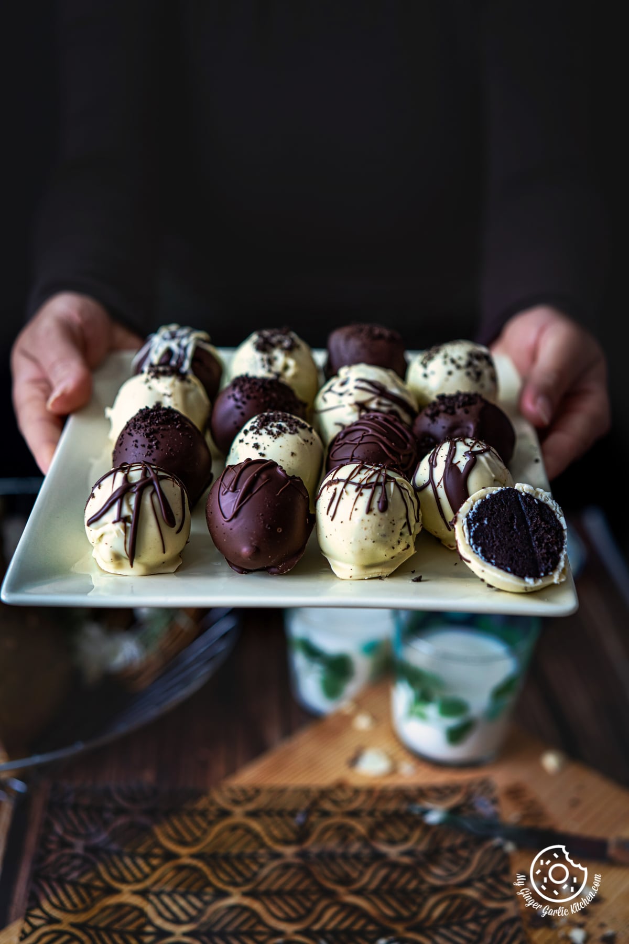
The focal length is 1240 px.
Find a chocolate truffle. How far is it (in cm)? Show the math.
Pixel: (259, 516)
Endpoints: (240, 462), (278, 573)
Apparent span = sqrt((278 - 240)^2 + (573 - 462)^2) = 117 px
True span ≈ 4.2 cm
Distance from the camera = focal length * true span / apparent span = 1240 * 4.2 / 117 = 44.5 cm
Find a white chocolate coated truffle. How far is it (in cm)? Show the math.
Pixel: (366, 520)
Endpoints: (362, 462), (368, 578)
Apparent span = sqrt((368 - 362)^2 + (578 - 462)^2) = 116 px
True span ≈ 4.2 cm
Distance from the camera = focal length * true span / apparent span = 1240 * 4.2 / 116 = 44.9 cm
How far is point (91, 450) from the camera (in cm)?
49.6
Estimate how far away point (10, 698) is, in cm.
52.0
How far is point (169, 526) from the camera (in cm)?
44.2
